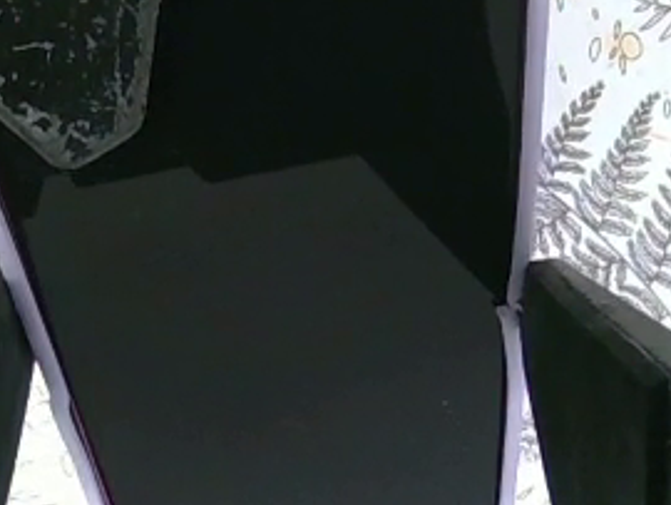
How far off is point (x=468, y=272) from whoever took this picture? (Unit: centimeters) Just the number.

14.5

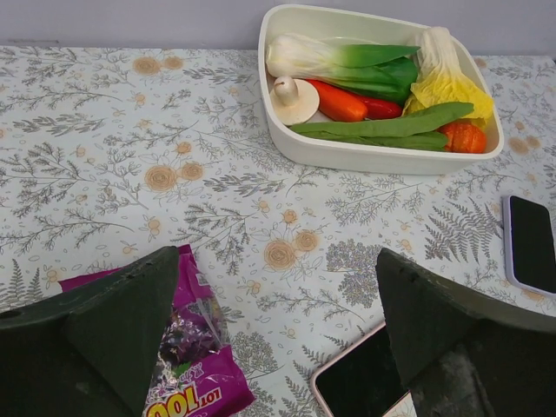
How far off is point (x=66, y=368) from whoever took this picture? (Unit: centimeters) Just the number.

7.2

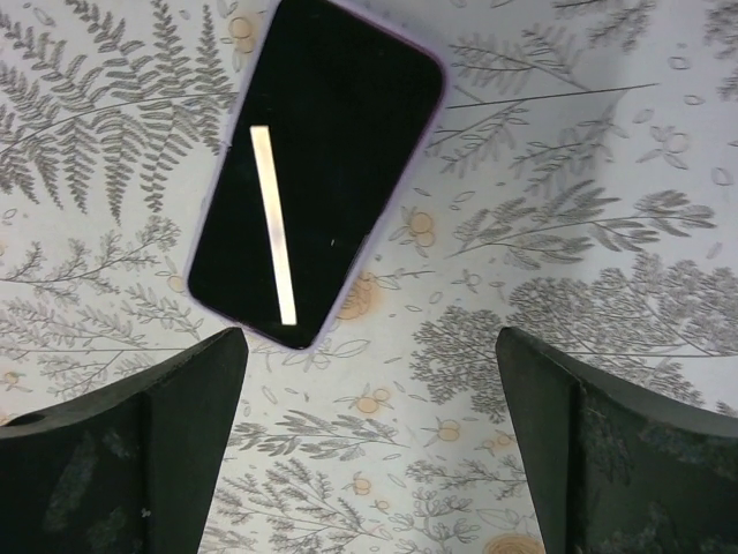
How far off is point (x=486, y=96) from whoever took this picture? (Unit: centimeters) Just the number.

18.0

